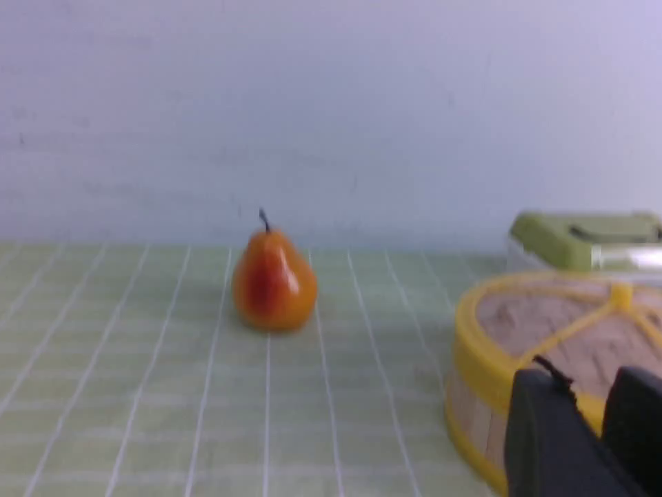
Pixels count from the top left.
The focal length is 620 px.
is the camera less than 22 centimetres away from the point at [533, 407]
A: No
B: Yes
B

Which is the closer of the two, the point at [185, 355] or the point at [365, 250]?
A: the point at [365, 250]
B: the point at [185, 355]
B

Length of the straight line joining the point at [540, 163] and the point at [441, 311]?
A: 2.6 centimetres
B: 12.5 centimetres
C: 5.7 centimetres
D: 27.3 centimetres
D

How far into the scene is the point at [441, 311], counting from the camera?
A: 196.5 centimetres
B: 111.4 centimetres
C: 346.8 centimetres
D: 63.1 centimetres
D

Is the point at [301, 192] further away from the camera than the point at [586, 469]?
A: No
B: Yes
B

